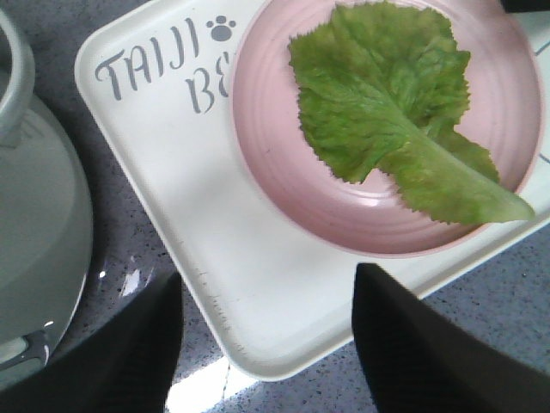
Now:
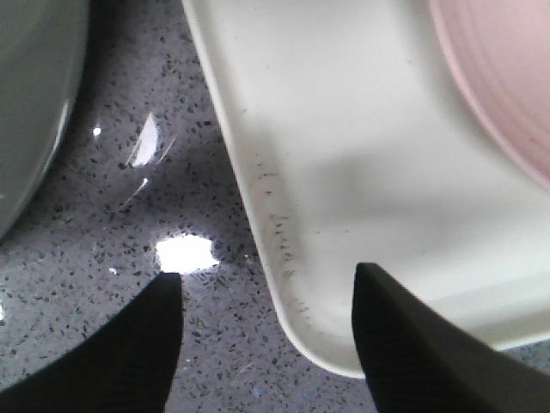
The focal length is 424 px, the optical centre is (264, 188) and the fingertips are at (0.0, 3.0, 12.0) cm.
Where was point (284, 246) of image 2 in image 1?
[221, 312]
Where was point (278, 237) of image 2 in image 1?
[216, 308]
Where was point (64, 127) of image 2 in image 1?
[85, 280]
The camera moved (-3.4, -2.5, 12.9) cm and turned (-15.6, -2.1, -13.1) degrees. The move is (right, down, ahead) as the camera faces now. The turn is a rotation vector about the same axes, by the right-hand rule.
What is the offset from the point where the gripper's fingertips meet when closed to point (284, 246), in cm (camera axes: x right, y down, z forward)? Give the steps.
In image 1: (221, 312)
Lens distortion: small
Corrected for the turn = (221, 312) rotated by (15.6, 2.1, 13.1) degrees = (225, 183)
Shift in y = 183 - 246 = -63 px
Pixels from centre = 183 - 188 = -5 px
Depth = (focal length × move down - pixels from centre × move ahead) / shift = (424 × (-2.5) - (-5) × 12.9) / (-63) = (-1060 - (-64.5)) / (-63) = -995.5 / (-63) = 15.8 cm
Right of the camera = (x - centre x) × depth / focal length = (284 - 264) × 15.8 / 424 = 0.7 cm
Down from the camera = (y - centre y) × depth / focal length = (246 - 188) × 15.8 / 424 = 2.2 cm
Offset = (right, down, depth) - fingertips = (0.7, 2.2, 15.8) - (0.0, 3.0, 12.0) = (0.7, -0.8, 3.8) cm
If I closed now, would that point be between the fingertips? no
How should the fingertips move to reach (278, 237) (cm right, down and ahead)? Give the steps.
In image 1: (216, 308)
Lens distortion: small
Corrected for the turn = (216, 308) rotated by (15.6, 2.1, 13.1) degrees = (221, 179)
Shift in y = 179 - 237 = -58 px
Pixels from centre = 179 - 188 = -9 px
Depth = (focal length × move down - pixels from centre × move ahead) / shift = (424 × (-2.5) - (-9) × 12.9) / (-58) = (-1060 - (-116.1)) / (-58) = -943.9 / (-58) = 16.3 cm
Right of the camera = (x - centre x) × depth / focal length = (278 - 264) × 16.3 / 424 = 0.5 cm
Down from the camera = (y - centre y) × depth / focal length = (237 - 188) × 16.3 / 424 = 1.9 cm
Offset = (right, down, depth) - fingertips = (0.5, 1.9, 16.3) - (0.0, 3.0, 12.0) = (0.5, -1.1, 4.3) cm
If I closed now, would that point be between the fingertips? no
